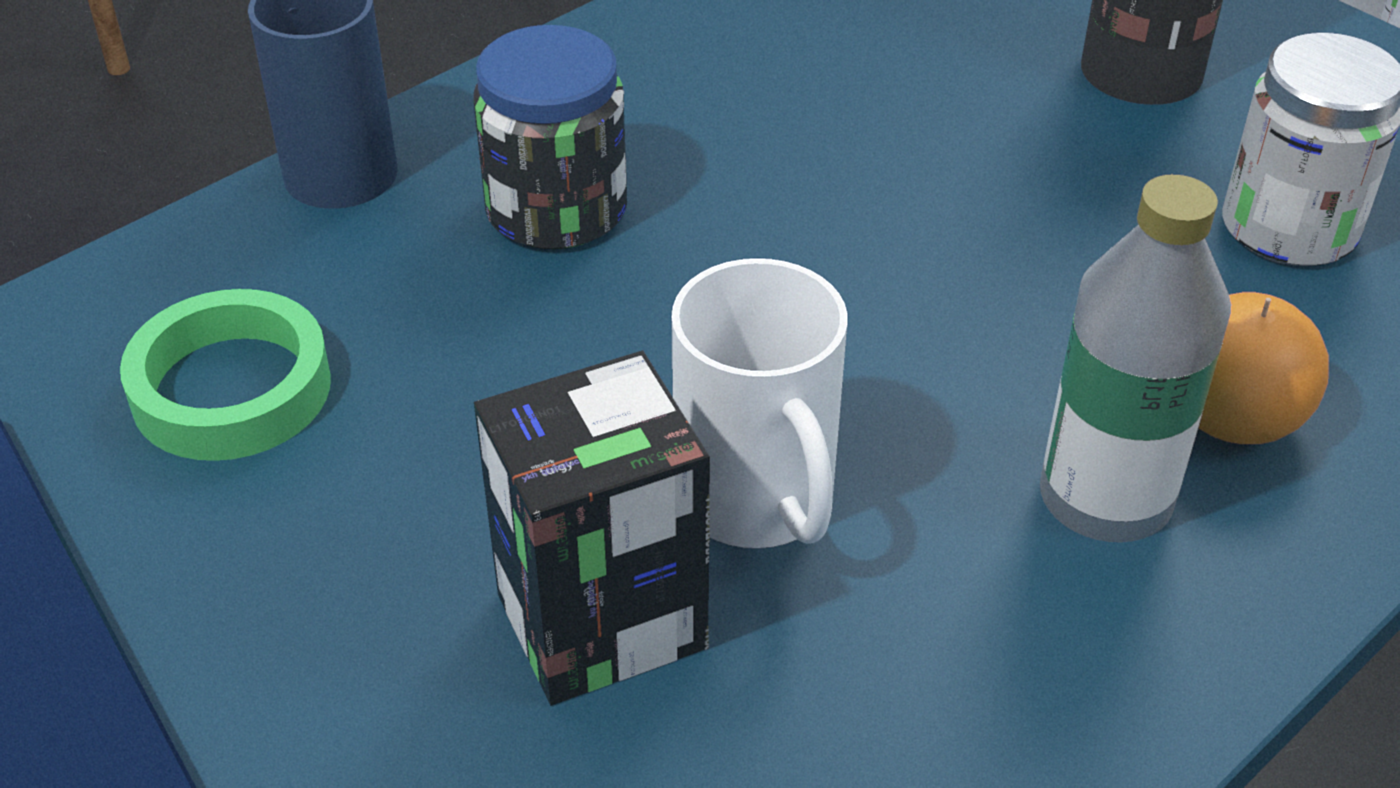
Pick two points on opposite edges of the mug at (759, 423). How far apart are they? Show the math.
Actual size ≈ 13.3 cm
Edge pixels: (759, 259), (759, 547)
Apparent size = 547 − 259 = 288 px
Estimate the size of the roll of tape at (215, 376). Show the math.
Actual size ≈ 9.7 cm
Edge pixels: (126, 394), (325, 355)
Apparent size = √((325 − 126)² + (394 − 355)²) = 203 px
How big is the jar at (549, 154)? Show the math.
Actual size ≈ 12.0 cm
Edge pixels: (545, 25), (553, 248)
Apparent size = √((553 − 545)² + (248 − 25)²) = 223 px
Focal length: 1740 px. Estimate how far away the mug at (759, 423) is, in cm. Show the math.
Depth = focal length × actual size / apparent size = 1740 × 13.3 / 288 = 80.4 cm
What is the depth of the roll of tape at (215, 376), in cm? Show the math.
Depth = focal length × actual size / apparent size = 1740 × 9.7 / 203 = 83.1 cm
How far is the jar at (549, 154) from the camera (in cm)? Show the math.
Depth = focal length × actual size / apparent size = 1740 × 12.0 / 223 = 93.6 cm
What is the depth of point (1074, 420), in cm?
77.8
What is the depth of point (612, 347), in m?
0.906
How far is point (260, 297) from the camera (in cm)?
89.7
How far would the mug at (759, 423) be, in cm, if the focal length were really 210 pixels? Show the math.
Depth = focal length × actual size / apparent size = 210 × 13.3 / 288 = 9.7 cm
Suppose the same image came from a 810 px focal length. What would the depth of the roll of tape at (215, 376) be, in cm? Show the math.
Depth = focal length × actual size / apparent size = 810 × 9.7 / 203 = 38.7 cm
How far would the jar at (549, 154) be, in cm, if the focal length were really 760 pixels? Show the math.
Depth = focal length × actual size / apparent size = 760 × 12.0 / 223 = 40.9 cm
